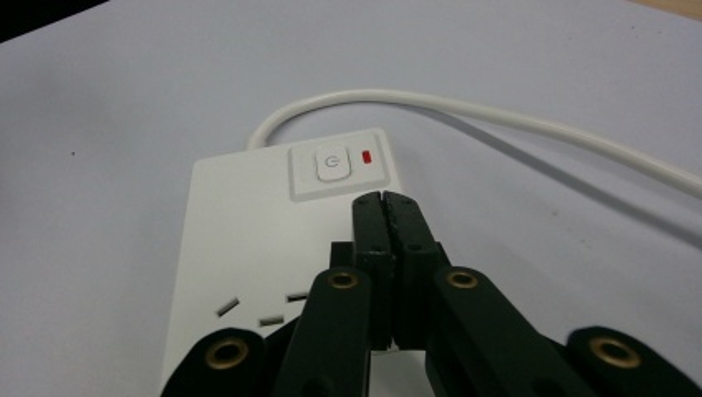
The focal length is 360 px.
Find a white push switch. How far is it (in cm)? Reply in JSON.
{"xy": [331, 154], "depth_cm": 14.5}
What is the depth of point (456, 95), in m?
0.197
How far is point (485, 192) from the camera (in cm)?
15.9
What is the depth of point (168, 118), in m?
0.212
